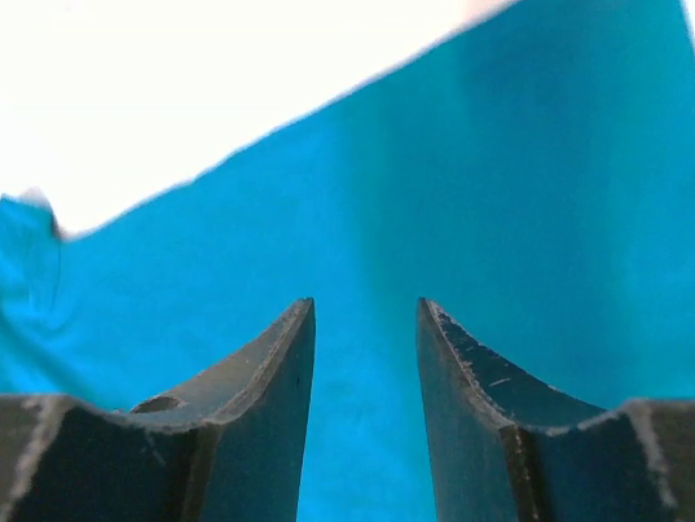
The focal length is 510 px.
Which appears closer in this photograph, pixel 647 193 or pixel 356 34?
pixel 647 193

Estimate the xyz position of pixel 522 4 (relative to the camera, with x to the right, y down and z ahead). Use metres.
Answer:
(0.062, -0.091, 0.174)

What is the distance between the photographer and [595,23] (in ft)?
0.528

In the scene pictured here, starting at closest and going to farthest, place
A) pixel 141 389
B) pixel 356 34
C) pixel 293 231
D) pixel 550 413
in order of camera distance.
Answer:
pixel 550 413
pixel 356 34
pixel 293 231
pixel 141 389

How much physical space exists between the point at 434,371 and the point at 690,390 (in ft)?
0.365

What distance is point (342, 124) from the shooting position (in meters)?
0.226

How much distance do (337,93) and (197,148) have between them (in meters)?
0.101

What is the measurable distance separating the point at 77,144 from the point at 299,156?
0.211m

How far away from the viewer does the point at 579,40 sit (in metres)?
0.164

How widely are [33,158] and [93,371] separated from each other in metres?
0.175

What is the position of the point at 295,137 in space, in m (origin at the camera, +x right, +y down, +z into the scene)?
(-0.025, -0.059, 0.242)

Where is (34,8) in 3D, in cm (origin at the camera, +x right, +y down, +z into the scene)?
(-21.6, -17.4, 35.2)

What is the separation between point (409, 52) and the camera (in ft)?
0.662

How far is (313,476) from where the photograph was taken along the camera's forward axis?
0.266m

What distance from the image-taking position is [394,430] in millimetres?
230

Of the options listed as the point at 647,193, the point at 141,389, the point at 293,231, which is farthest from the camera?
the point at 141,389

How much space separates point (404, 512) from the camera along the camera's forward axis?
0.233 metres

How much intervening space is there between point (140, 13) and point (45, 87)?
0.130m

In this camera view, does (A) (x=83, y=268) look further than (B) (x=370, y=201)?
Yes

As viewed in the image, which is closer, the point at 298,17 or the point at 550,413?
the point at 550,413

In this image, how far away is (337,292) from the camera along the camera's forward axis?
240mm

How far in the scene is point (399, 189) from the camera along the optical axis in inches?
8.39

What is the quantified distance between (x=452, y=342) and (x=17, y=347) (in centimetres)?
49.4
